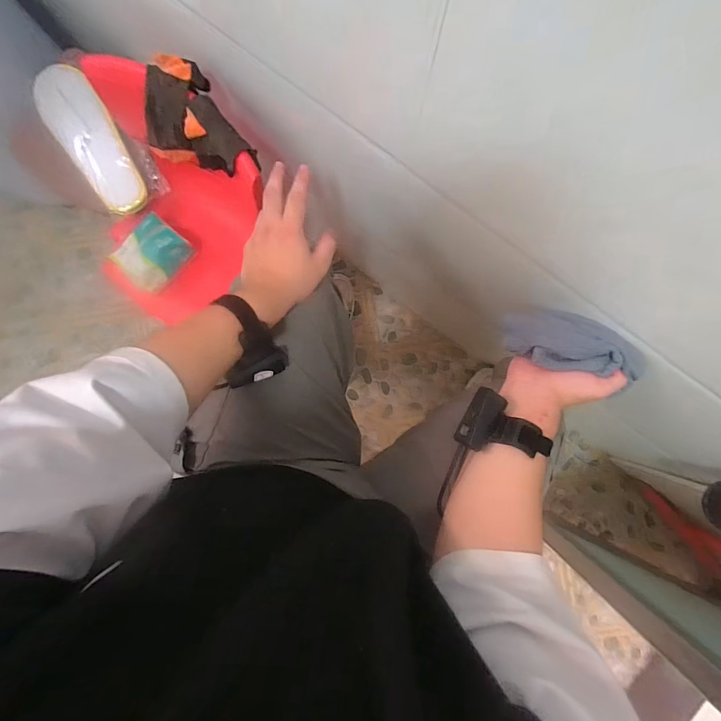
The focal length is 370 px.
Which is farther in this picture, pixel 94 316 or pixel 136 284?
pixel 94 316

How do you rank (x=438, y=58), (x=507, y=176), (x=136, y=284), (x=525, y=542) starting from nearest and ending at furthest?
(x=438, y=58), (x=507, y=176), (x=525, y=542), (x=136, y=284)

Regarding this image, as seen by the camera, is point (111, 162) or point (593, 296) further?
point (111, 162)

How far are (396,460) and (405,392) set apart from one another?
1.519ft

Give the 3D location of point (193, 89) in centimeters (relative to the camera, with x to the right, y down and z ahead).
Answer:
(-22.4, -36.4, 49.2)

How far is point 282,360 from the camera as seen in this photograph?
1.502 ft

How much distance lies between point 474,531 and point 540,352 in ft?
0.710

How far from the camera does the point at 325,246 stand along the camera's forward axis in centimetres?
43.6

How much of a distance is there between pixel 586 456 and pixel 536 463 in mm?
738

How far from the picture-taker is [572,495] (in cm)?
102.0

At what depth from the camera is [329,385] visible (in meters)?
0.519

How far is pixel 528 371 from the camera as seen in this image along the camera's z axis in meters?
0.450

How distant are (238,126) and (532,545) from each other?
0.758m

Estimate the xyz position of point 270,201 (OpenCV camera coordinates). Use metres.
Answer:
(-0.106, -0.187, 0.430)

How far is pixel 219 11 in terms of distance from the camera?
1.829ft

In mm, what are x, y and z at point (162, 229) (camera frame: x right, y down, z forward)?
(-348, -230, 641)

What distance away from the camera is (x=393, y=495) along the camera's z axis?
0.491 metres

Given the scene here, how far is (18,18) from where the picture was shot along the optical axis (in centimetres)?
71.9

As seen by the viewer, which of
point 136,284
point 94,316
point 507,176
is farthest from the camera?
point 94,316

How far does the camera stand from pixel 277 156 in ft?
2.157

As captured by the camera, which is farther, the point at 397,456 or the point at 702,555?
the point at 702,555

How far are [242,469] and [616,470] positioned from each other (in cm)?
102.7

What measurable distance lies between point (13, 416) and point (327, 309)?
0.334 m
